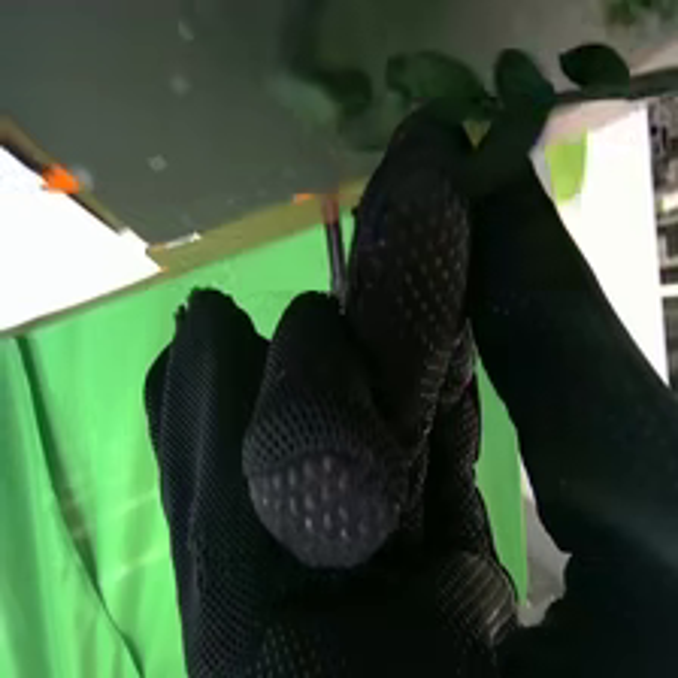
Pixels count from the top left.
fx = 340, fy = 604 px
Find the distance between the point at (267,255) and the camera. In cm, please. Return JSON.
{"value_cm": 122.6}
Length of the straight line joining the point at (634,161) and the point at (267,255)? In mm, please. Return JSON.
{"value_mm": 2329}
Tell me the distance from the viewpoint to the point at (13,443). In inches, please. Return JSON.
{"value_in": 40.4}
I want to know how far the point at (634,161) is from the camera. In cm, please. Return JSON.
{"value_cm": 212.8}
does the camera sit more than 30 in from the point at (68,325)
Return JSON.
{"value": true}
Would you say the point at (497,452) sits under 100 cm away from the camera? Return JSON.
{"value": false}
